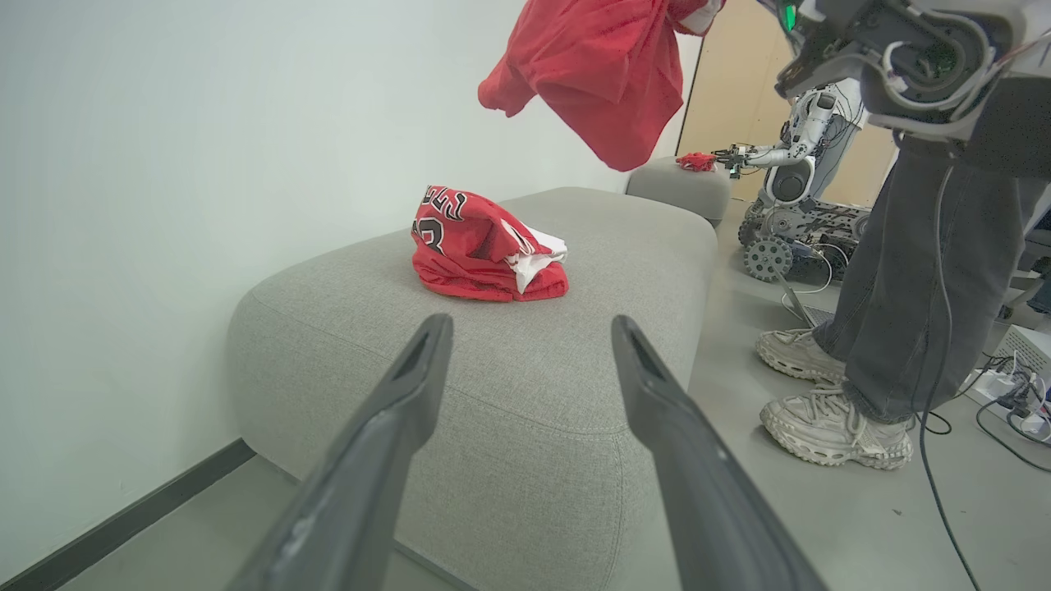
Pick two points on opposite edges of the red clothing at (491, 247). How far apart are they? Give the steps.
Real size ~ 10.7 cm
Opposite edges: (480, 299), (501, 207)
Size in pixels = sqrt((501 - 480)**2 + (299 - 207)**2) = 94 px
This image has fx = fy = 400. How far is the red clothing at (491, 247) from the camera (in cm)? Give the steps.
Depth = focal length * real size / size in pixels = 400 * 10.7 / 94 = 45.5 cm
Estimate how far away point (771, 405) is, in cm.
84.4
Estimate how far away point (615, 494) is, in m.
0.347
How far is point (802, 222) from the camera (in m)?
1.689
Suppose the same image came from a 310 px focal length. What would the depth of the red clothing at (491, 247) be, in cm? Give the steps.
Depth = focal length * real size / size in pixels = 310 * 10.7 / 94 = 35.3 cm
